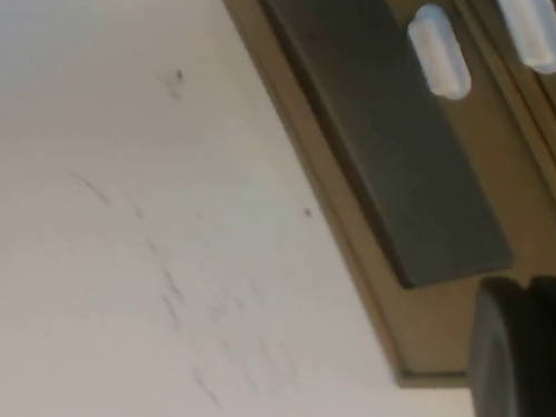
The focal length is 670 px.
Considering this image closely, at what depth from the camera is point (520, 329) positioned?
9.4 cm

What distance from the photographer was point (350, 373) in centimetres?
35.8

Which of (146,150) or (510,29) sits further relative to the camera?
(146,150)

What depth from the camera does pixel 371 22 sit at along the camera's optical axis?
0.965 ft

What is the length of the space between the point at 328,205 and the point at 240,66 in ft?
0.31

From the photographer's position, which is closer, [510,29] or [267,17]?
[510,29]

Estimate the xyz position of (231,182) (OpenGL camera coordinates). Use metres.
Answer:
(-0.025, 0.014, -0.359)

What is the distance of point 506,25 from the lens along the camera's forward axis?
0.799ft

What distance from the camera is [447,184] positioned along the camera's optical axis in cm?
29.3

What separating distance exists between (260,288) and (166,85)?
0.392 feet

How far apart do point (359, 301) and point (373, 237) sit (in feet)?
0.14

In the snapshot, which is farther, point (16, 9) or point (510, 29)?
point (16, 9)

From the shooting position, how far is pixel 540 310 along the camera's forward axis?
9.9cm

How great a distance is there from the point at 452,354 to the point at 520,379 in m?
0.26

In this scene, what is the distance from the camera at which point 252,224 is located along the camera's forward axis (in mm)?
357

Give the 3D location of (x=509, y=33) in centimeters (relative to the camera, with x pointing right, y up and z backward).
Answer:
(8.3, 6.3, -24.3)

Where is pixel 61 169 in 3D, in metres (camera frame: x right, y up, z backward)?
(-0.103, 0.019, -0.319)

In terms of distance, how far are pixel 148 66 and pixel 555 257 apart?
220 mm

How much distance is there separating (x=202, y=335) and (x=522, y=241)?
0.15 meters

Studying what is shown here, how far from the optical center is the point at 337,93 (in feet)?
1.09

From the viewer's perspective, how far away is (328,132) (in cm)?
34.8
